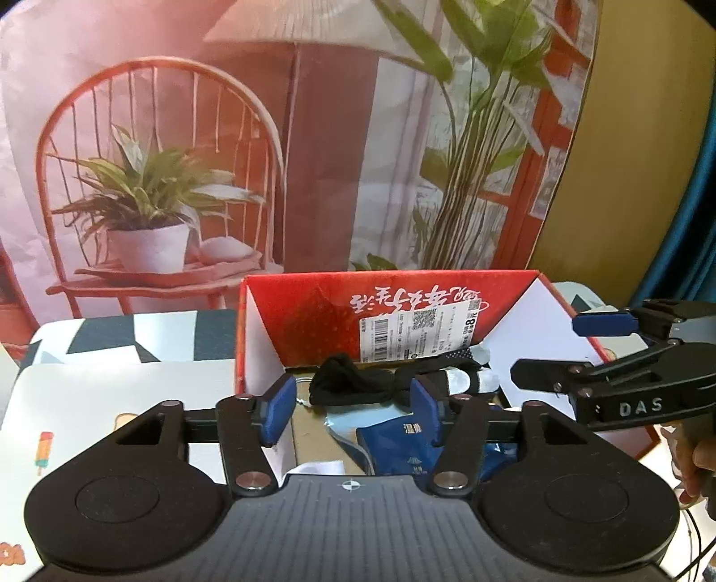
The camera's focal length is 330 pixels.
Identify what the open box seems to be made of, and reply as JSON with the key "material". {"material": "cardboard"}
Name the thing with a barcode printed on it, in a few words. A white label
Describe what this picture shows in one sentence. A black gripper with blue-tipped fingers is in front of an open red and white box holding a black item and a blue packet, with another similar gripper at the right and a backdrop of a chair and plants behind.
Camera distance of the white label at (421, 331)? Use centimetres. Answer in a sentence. It's roughly 32.4cm from the lens.
